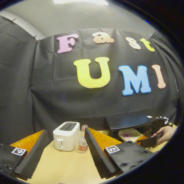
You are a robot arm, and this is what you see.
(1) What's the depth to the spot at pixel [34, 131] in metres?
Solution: 0.70
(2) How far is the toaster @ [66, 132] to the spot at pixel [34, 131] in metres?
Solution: 0.68
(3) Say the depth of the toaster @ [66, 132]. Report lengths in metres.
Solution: 0.38
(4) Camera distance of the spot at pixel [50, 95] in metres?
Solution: 0.72
